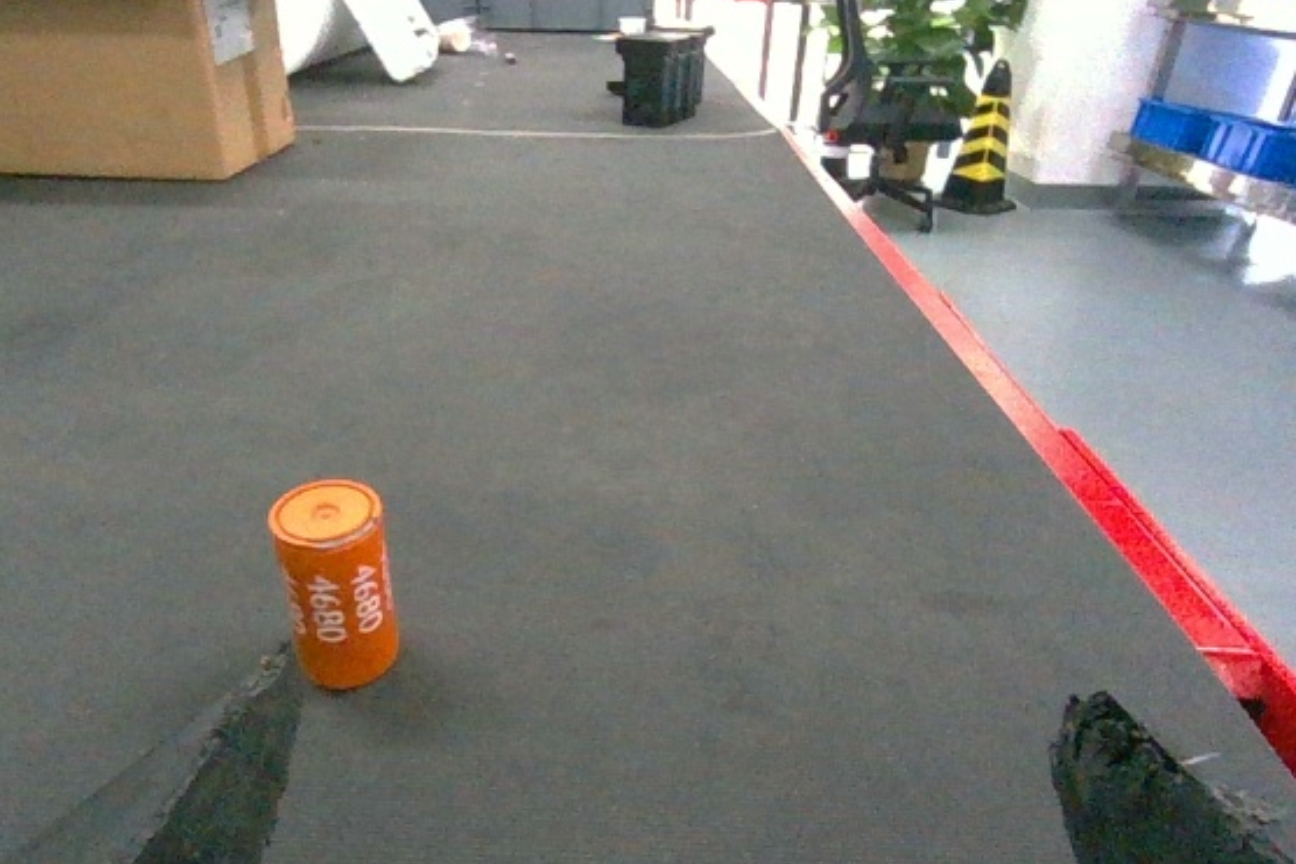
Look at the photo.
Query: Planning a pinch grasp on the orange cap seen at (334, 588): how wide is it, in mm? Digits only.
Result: 41
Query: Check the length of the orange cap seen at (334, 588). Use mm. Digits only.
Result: 92
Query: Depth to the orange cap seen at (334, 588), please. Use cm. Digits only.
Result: 37.5
